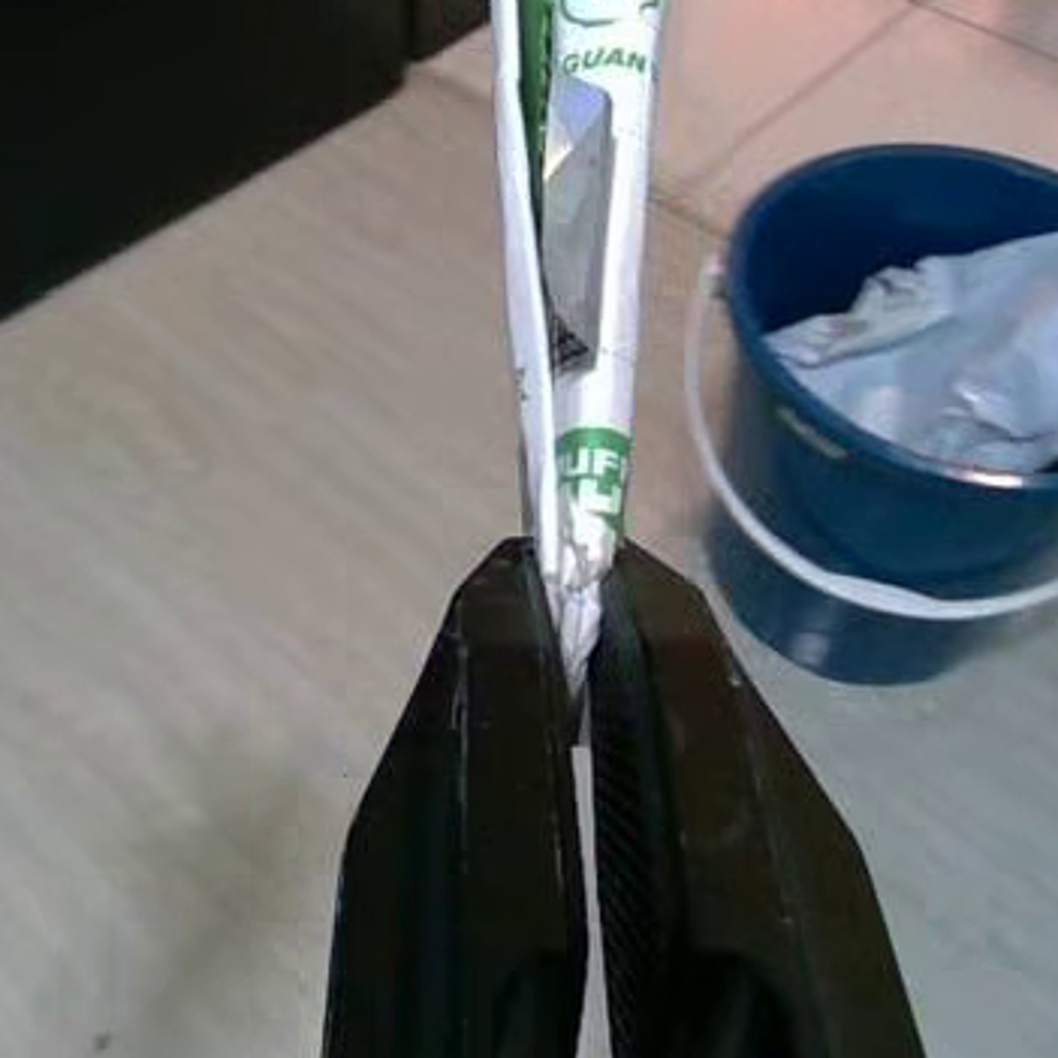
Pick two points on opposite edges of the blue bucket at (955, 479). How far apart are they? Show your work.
Real size ≈ 35.4 cm
Endpoints: (955, 149), (955, 658)
Size in the image = 658 − 149 = 509 px
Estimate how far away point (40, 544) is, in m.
1.008
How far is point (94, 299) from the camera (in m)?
1.182
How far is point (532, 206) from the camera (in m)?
0.107
